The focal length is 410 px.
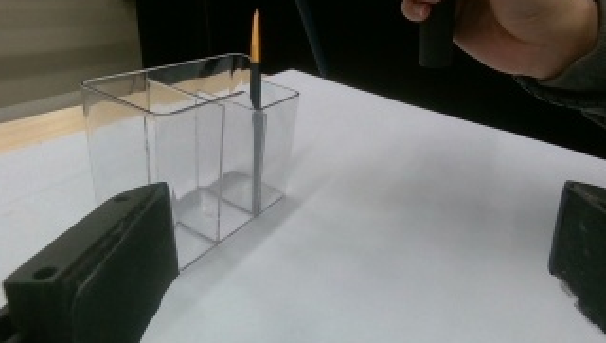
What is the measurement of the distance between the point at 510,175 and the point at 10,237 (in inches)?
17.00

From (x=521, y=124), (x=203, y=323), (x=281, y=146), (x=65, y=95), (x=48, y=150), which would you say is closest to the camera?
(x=203, y=323)

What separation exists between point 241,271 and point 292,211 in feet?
0.25

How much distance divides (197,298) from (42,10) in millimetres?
1554

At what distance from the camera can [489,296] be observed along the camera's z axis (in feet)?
0.85

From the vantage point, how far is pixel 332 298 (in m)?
0.24

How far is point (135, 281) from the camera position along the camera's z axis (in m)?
0.07

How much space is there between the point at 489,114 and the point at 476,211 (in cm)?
71.4

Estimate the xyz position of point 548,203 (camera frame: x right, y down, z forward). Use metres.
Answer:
(0.234, 0.031, 0.379)

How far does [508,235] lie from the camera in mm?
324

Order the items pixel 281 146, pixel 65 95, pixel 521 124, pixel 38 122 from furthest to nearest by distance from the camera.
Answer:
pixel 65 95
pixel 521 124
pixel 38 122
pixel 281 146

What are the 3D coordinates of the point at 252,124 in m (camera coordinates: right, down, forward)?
(-0.030, -0.029, 0.250)

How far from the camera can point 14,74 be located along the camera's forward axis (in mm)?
1404

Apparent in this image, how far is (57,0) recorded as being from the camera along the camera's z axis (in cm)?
143.4

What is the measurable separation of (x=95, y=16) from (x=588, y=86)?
67.19 inches

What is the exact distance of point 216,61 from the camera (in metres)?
0.30

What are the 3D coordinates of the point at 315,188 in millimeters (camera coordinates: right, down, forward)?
(11, 15, 351)

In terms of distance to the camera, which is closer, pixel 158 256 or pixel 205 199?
pixel 158 256

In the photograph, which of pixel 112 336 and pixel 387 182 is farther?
pixel 387 182

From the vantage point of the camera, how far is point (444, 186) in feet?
1.25

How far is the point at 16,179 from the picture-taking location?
306mm

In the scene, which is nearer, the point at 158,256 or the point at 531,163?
the point at 158,256

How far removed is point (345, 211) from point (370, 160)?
0.10 meters
